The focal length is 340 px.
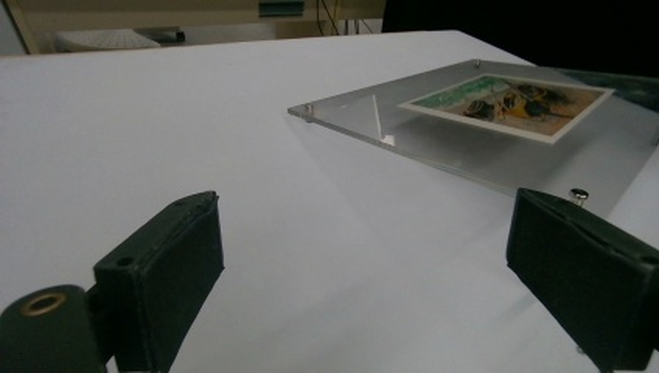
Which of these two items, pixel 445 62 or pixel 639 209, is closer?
pixel 639 209

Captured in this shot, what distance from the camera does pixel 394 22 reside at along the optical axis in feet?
4.568

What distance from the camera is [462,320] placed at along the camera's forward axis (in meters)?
0.175

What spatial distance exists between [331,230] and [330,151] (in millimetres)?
87

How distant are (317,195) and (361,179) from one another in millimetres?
39

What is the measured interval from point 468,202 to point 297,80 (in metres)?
0.229

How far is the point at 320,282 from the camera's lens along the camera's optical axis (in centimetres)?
18.2

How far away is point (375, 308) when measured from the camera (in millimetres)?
174

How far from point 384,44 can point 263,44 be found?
0.189 meters

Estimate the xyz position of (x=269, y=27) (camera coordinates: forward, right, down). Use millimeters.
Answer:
(2122, -369, -1005)

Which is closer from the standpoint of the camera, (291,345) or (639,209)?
(291,345)

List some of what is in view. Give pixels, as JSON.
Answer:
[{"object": "panel", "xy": [467, 146]}]

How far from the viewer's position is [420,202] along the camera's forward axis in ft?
0.795

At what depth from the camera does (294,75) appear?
1.262ft

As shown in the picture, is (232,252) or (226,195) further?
(226,195)

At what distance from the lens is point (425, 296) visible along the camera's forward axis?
183 millimetres

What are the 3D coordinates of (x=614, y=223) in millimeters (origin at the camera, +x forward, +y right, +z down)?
(253, 218, 28)

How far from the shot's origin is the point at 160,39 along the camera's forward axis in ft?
5.813
